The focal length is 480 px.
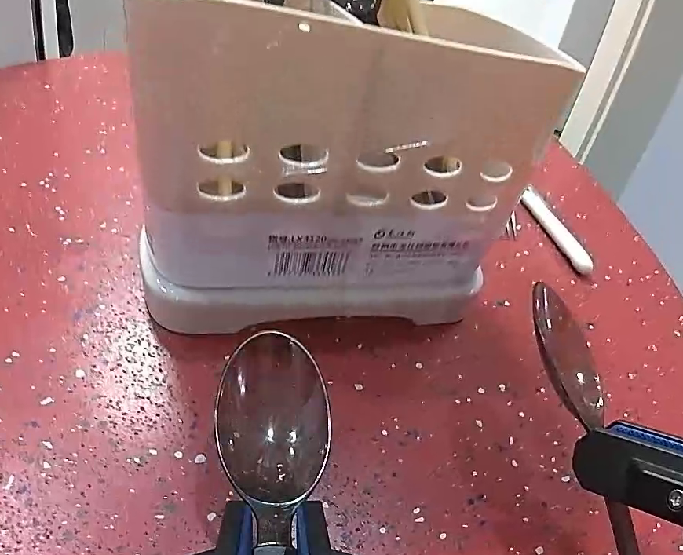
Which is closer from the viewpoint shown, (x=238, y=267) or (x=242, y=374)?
(x=242, y=374)

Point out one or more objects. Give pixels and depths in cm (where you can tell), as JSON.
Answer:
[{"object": "beige utensil holder", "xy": [334, 115], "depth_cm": 13.8}, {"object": "clear smoky plastic spoon", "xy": [273, 418]}]

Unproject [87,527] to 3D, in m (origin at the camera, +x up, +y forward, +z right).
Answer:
(-0.077, 0.122, -0.080)

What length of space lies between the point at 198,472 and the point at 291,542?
0.178ft

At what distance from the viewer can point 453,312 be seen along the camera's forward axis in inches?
8.69

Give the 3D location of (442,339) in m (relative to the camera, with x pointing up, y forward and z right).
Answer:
(-0.027, 0.218, 0.046)

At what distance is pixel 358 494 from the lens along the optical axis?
0.503 ft

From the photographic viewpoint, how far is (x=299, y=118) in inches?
5.38

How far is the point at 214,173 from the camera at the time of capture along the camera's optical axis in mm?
145

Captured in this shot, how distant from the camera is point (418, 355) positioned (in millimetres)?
208

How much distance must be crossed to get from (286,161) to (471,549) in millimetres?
144

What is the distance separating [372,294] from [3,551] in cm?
16.8

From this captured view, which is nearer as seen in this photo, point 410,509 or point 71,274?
point 410,509

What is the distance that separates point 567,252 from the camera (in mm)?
296

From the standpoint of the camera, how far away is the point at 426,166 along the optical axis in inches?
6.46

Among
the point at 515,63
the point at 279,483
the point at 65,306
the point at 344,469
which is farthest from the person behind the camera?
the point at 65,306

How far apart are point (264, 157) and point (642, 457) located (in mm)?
139

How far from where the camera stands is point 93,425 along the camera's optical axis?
15.0 cm
